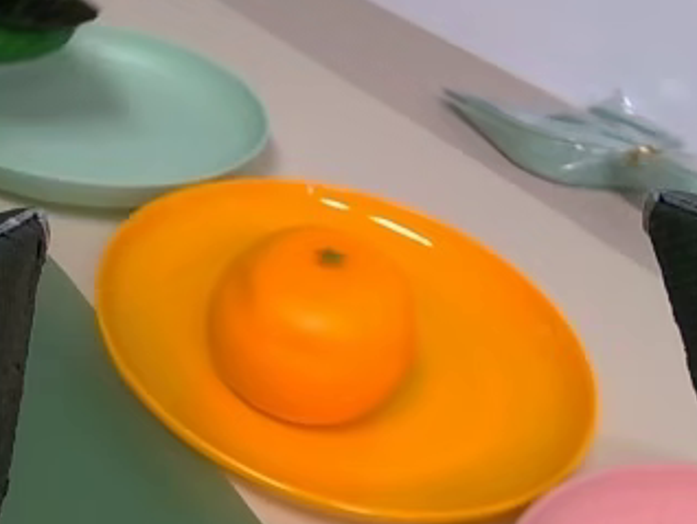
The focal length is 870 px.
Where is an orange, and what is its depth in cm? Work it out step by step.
Location: (310, 305)
Edge pixels: (211, 325), (413, 325)
Span in the image = 413 - 211 = 202 px
Actual span ≈ 7.3 cm
Depth = focal length × actual span / span in the image = 870 × 7.3 / 202 = 31.4 cm
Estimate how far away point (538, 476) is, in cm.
29.2
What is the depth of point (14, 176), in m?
0.384
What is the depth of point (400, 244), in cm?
41.3
